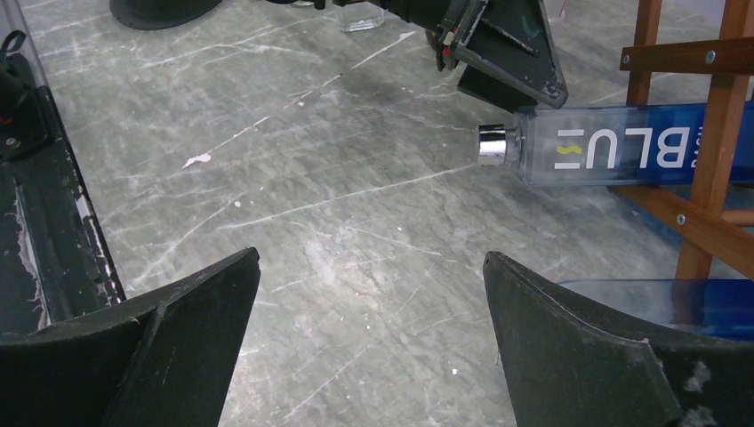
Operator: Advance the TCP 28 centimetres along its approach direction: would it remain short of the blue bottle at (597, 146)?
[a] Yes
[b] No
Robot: [b]
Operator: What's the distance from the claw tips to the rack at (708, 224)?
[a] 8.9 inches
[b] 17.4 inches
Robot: [a]
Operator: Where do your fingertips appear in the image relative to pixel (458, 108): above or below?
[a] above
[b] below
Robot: [b]
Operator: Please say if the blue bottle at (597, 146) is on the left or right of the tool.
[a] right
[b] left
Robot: [a]
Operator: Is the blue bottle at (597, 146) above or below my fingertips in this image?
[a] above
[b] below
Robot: [a]
